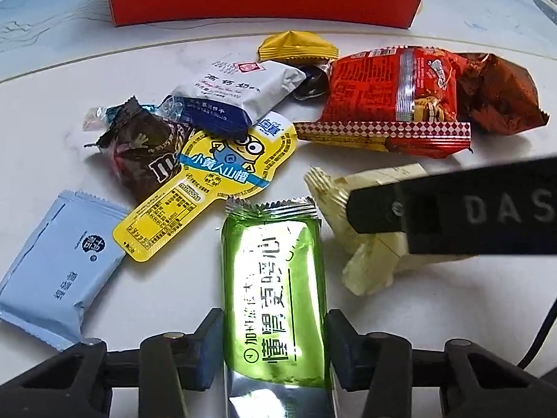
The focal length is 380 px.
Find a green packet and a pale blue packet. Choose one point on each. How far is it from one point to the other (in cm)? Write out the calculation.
Green packet: at (275, 304), depth ~ 14.8 cm
Pale blue packet: at (70, 254), depth ~ 16.1 cm
Difference in the image plane ~ 10.0 cm
Depth difference = 16.1 - 14.8 = 1.3 cm
Total distance = sqrt(difference in the image plane**2 + depth difference**2) = sqrt(10.0**2 + 1.3**2) = 10.1 cm
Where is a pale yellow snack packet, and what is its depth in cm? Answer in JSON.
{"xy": [378, 254], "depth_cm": 14.3}
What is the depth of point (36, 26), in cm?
27.4
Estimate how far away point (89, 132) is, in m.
0.218
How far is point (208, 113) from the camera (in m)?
0.208
